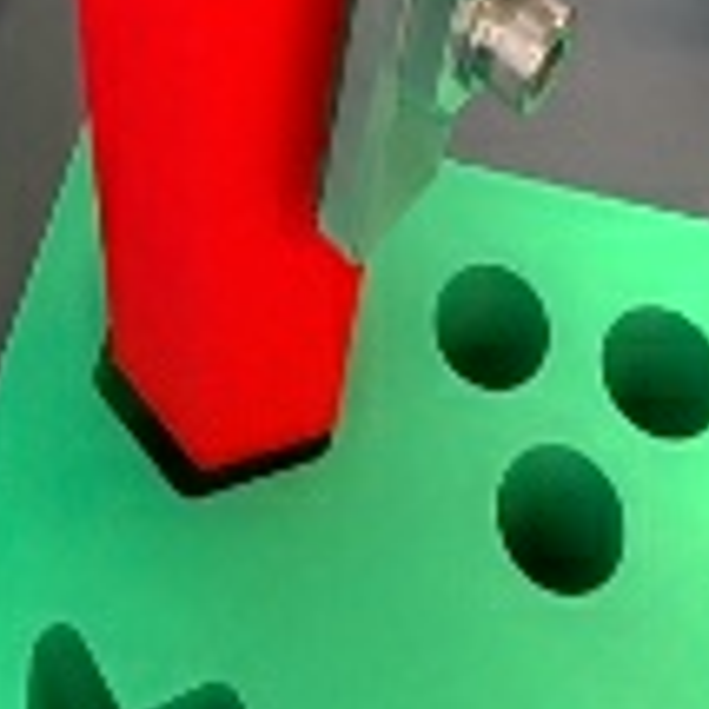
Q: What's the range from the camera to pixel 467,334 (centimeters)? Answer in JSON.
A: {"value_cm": 23.2}
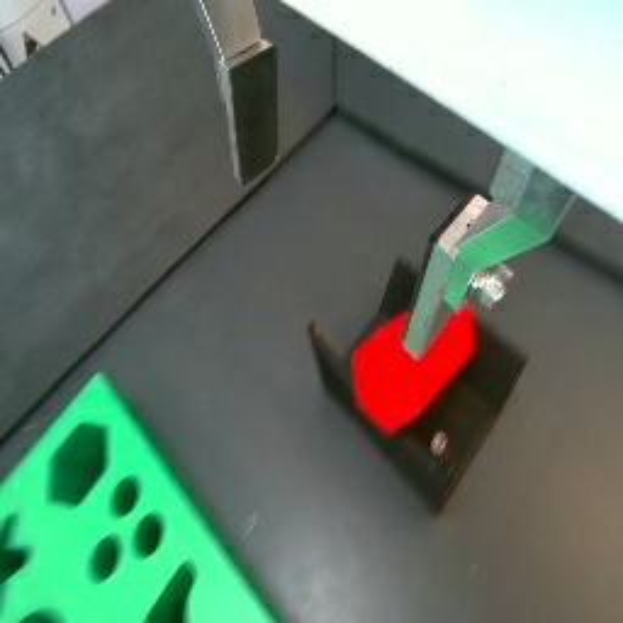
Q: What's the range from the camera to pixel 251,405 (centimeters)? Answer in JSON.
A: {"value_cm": 34.6}
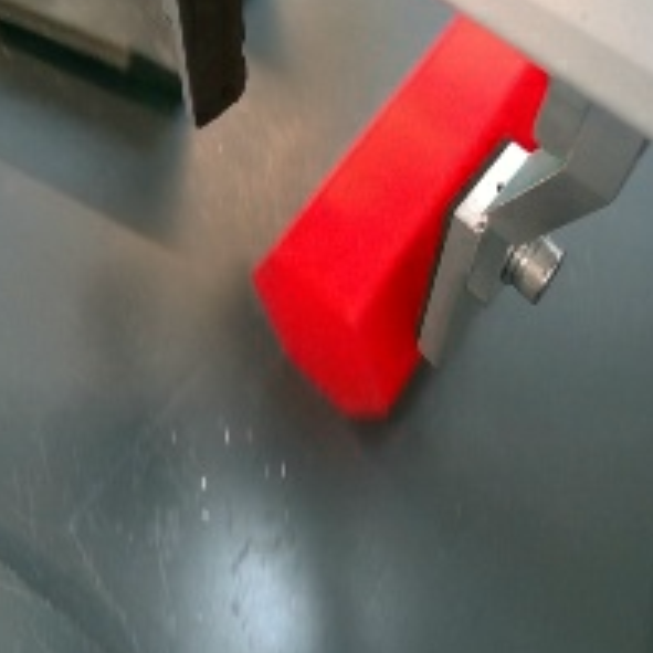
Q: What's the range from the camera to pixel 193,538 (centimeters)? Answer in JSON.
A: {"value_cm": 15.0}
